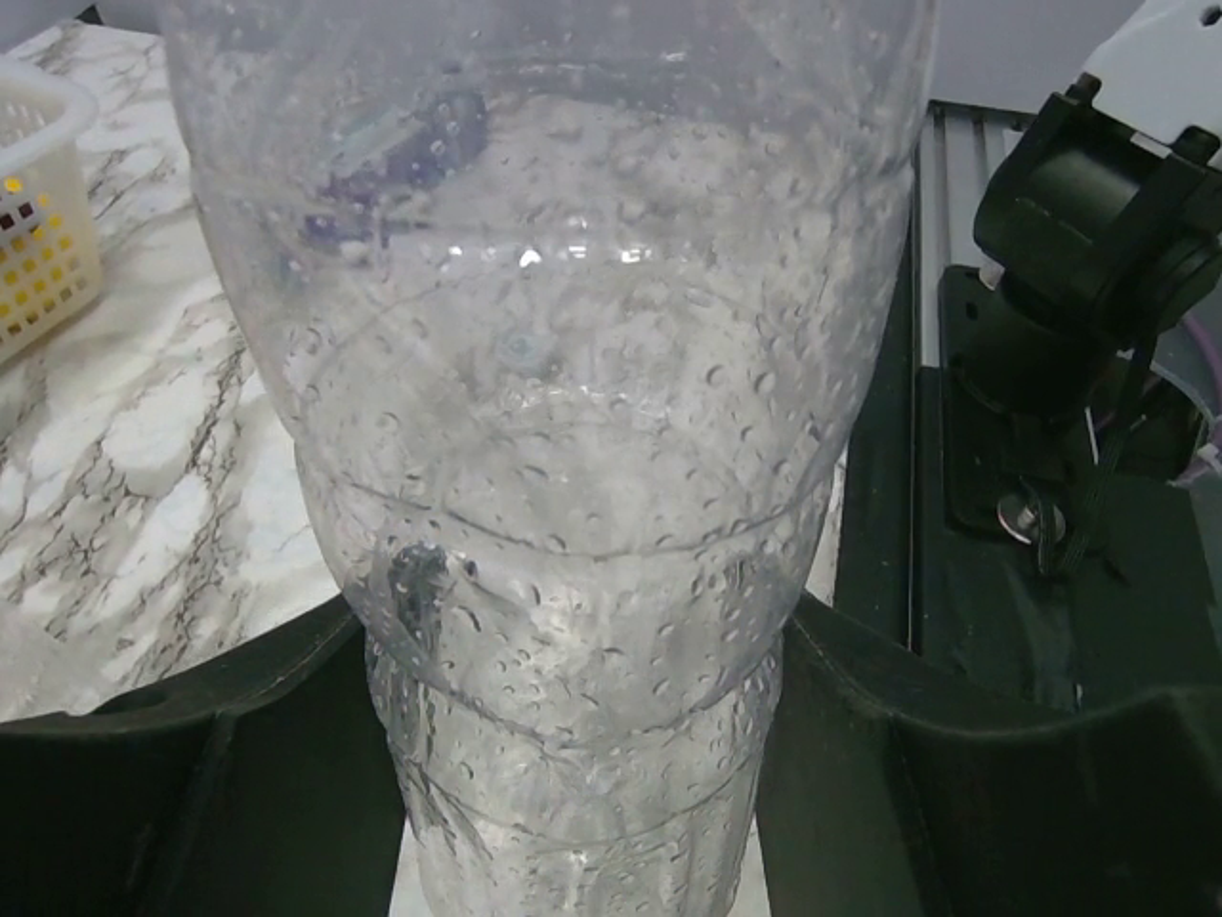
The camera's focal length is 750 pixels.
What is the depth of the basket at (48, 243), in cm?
36.9
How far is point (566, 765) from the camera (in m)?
0.07
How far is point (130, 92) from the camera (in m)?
0.57
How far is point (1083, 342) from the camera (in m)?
0.33
